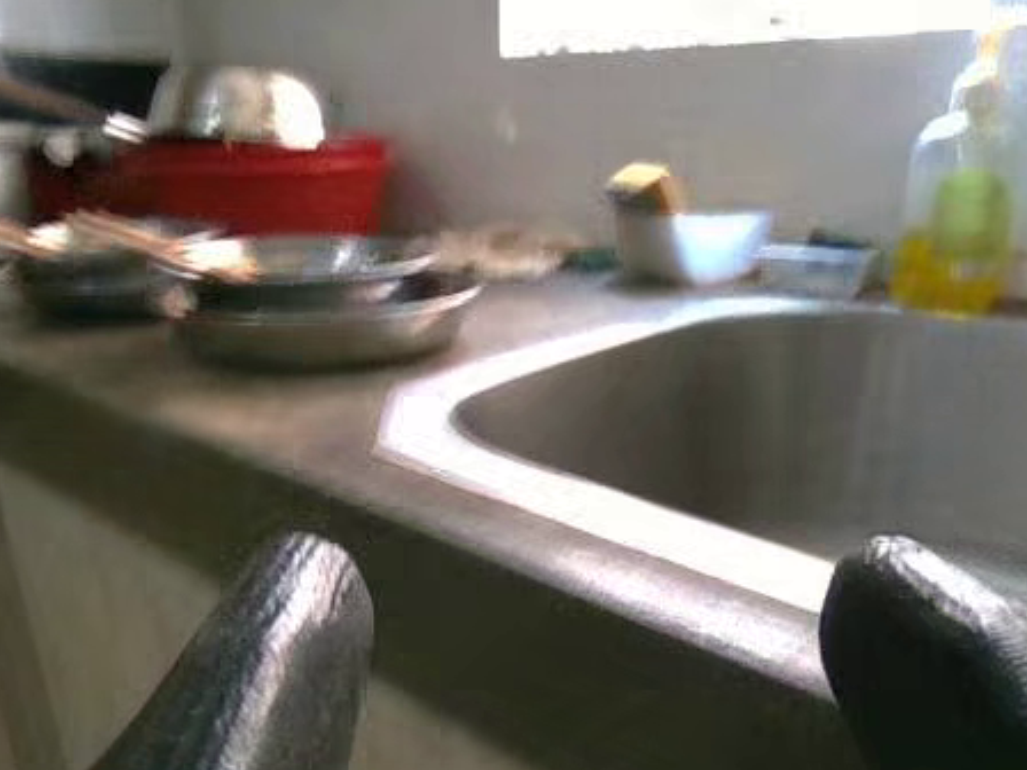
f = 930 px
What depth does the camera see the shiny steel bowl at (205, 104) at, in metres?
0.870 m

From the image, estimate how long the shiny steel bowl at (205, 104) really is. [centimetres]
16.2 cm

